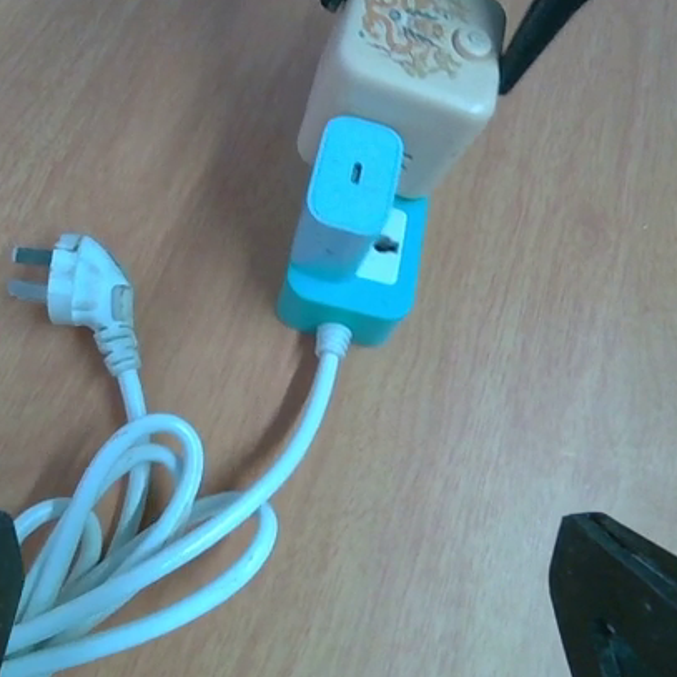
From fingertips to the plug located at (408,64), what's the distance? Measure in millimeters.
Roughly 167 mm
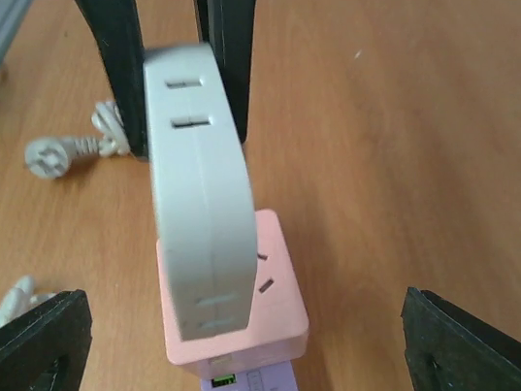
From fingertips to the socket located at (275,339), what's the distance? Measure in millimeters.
Roughly 65 mm
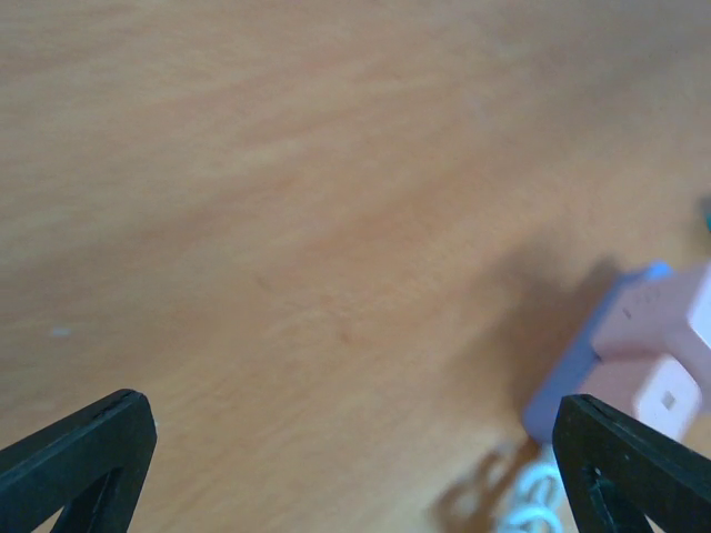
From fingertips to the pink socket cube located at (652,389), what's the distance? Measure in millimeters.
Roughly 183 mm
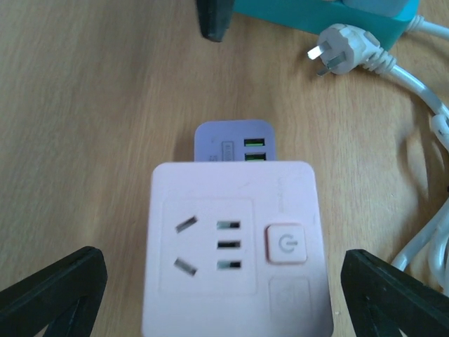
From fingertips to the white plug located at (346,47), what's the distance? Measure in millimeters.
Roughly 170 mm
